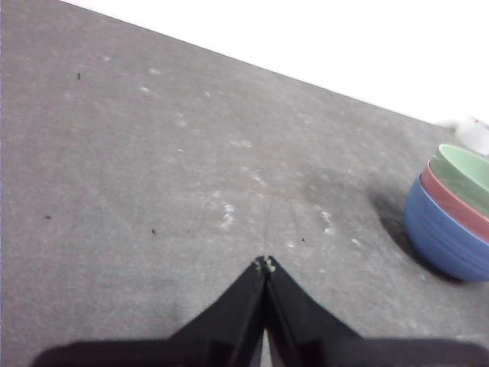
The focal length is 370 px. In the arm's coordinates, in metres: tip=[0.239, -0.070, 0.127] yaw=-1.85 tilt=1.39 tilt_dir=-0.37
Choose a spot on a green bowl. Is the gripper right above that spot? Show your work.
Green bowl: pixel (483, 174)
Going straight down, the gripper lands: below the picture
Error right in the picture ≈ 0.303 m
Error up in the picture ≈ 0.303 m
Picture right, in the arm's axes = (cos(yaw), sin(yaw)) = (cos(-1.85), sin(-1.85)) = (-0.276, -0.961)
Picture up, in the arm's axes = (-sin(yaw), cos(yaw)) = (0.961, -0.276)
Move = error right × picture right + error up × picture up = 0.303 × (-0.276, -0.961) + 0.303 × (0.961, -0.276) = (0.208, -0.375) m
New position = tip + move = (0.239, -0.070) + (0.208, -0.375) = (0.447, -0.445) m
Distance to move = √(0.208² + (-0.375)²) = 0.429 m
Lined up (within 0.02 m)? 0.429 ≥ 0.02, so no
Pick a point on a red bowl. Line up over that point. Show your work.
Red bowl: pixel (465, 212)
Going straight down, the gripper lands: below the picture
Error right in the picture ≈ 0.223 m
Error up in the picture ≈ 0.195 m
Picture right, in the arm's axes = (cos(yaw), sin(yaw)) = (cos(-1.85), sin(-1.85)) = (-0.276, -0.961)
Picture up, in the arm's axes = (-sin(yaw), cos(yaw)) = (0.961, -0.276)
Move = error right × picture right + error up × picture up = 0.223 × (-0.276, -0.961) + 0.195 × (0.961, -0.276) = (0.126, -0.268) m
New position = tip + move = (0.239, -0.070) + (0.126, -0.268) = (0.365, -0.338) m
Distance to move = √(0.126² + (-0.268)²) = 0.296 m
Already lined up (within 0.02 m)? 0.296 ≥ 0.02, so no
